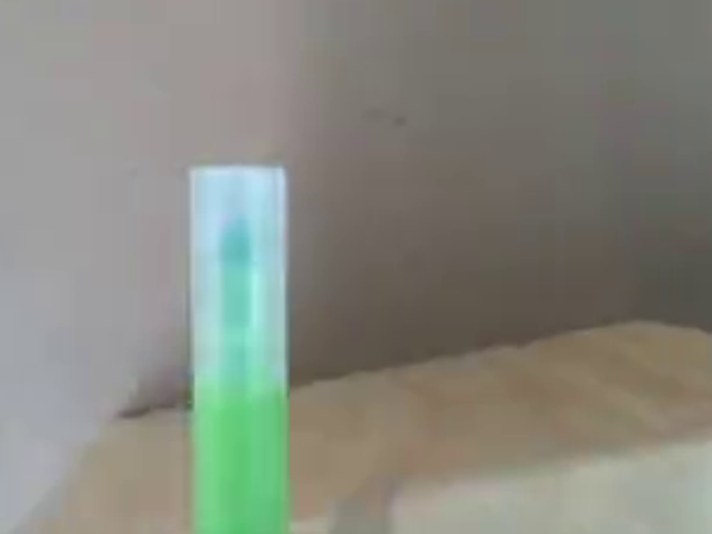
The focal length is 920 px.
What's the range from the camera to the green stick at (236, 411)?

144 mm

What's the depth of point (43, 103) in this frame?

420 mm

What depth would a depth sensor at the camera report for point (8, 13)?

417 mm

For this image, determine the depth of point (162, 115).

425 mm

I'm wondering how far point (689, 257) is from the green stick at (236, 411).

356 mm

Please report the distance between the lens and point (440, 359).

438 mm

Find the distance between point (162, 115) and point (8, 13).

85 mm

